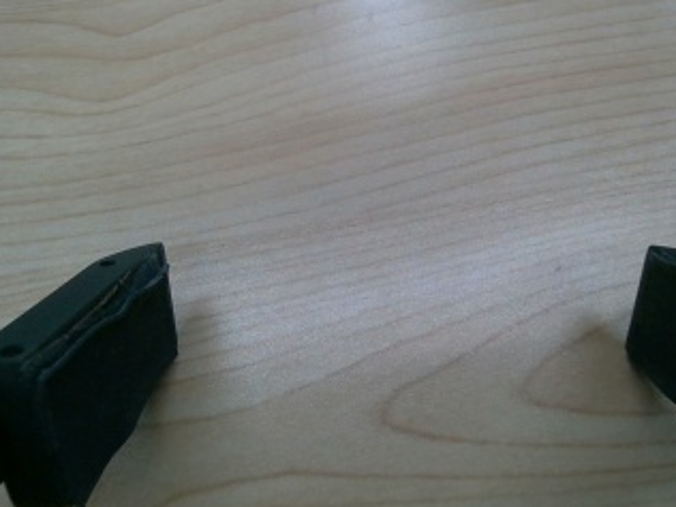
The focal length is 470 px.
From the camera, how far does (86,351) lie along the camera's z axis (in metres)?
0.064

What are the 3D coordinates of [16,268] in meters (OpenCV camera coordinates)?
(-0.073, 0.003, 0.107)

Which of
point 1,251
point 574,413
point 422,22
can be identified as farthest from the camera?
point 422,22

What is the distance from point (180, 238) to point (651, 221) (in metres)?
0.109

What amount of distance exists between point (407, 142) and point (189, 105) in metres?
0.059

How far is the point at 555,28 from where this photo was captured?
0.433ft

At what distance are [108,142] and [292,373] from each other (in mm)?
77

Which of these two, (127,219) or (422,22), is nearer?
(127,219)

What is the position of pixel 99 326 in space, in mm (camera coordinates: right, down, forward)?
(-33, 10, 66)

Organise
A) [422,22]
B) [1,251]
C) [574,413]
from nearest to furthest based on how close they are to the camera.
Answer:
[574,413]
[1,251]
[422,22]

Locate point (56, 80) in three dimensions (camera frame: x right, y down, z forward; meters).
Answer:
(-0.078, -0.048, 0.131)

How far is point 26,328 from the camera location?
62 millimetres

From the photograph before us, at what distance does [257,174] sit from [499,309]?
0.212 ft

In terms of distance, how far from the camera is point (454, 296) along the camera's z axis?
0.099 meters

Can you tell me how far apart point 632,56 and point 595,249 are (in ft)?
0.209

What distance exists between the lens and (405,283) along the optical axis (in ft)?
0.332

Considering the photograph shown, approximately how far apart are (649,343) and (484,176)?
0.170ft

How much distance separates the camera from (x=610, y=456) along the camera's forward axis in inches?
3.34

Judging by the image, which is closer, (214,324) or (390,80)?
(214,324)

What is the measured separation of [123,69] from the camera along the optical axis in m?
0.131

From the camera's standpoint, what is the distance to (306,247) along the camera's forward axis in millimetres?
106

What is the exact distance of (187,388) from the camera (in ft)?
0.308

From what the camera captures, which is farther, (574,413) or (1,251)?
(1,251)
